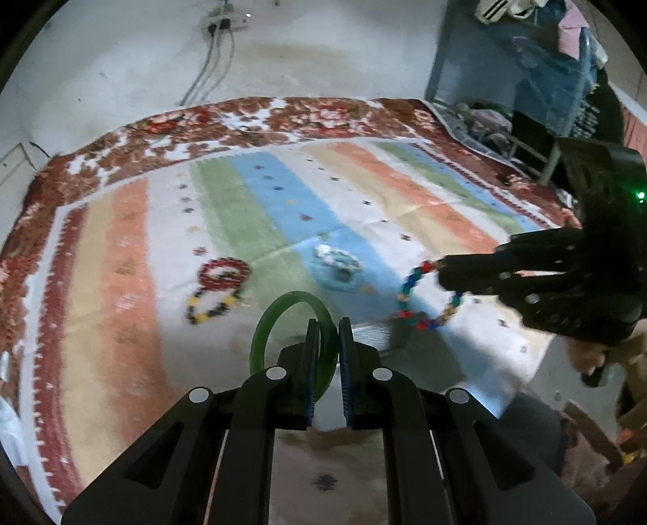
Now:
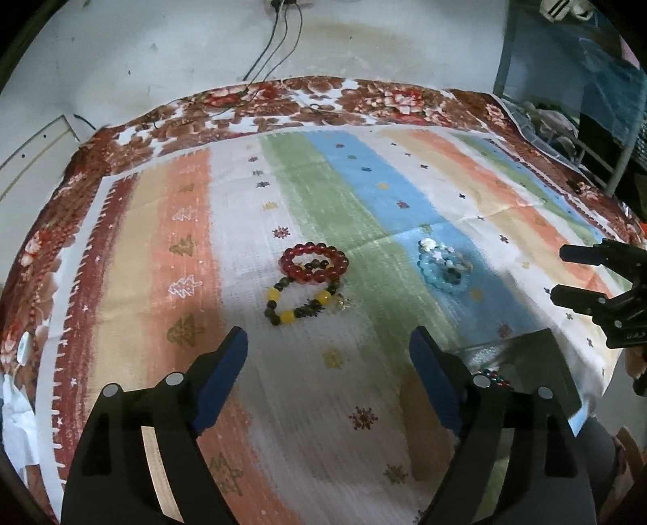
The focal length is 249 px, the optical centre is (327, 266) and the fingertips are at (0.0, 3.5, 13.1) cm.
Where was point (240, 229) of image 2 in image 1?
[169, 251]
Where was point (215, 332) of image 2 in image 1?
[152, 334]
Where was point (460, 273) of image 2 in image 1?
[351, 272]
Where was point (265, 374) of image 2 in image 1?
[186, 362]
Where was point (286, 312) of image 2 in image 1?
[201, 314]
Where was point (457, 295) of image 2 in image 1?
[347, 291]
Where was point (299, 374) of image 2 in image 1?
[210, 360]
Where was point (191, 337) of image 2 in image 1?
[135, 339]
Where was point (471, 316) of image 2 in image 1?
[360, 307]
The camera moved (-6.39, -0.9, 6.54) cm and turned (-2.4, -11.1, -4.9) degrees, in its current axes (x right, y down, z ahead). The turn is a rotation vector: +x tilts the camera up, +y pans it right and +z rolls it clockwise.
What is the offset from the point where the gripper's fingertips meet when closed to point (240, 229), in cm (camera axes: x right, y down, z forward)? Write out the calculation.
In image 1: (169, 251)
Lens distortion: too large to triangulate
Estimated depth ≈ 31.5 cm
Right of the camera ≈ -11.7 cm
Down from the camera ≈ -4.9 cm
Offset = (right, down, depth) − fingertips = (-11.7, -4.9, 31.5) − (0.0, 3.5, 13.1) = (-11.7, -8.4, 18.4) cm
If I closed now, would that point be between the fingertips? no
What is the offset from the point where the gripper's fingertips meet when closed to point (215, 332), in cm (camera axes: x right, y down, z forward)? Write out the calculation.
In image 1: (152, 334)
Lens distortion: too large to triangulate
Estimated depth ≈ 21.8 cm
Right of the camera ≈ -10.9 cm
Down from the camera ≈ 6.5 cm
Offset = (right, down, depth) − fingertips = (-10.9, 6.5, 21.8) − (0.0, 3.5, 13.1) = (-10.9, 3.0, 8.7) cm
If I closed now, would that point be between the fingertips? no
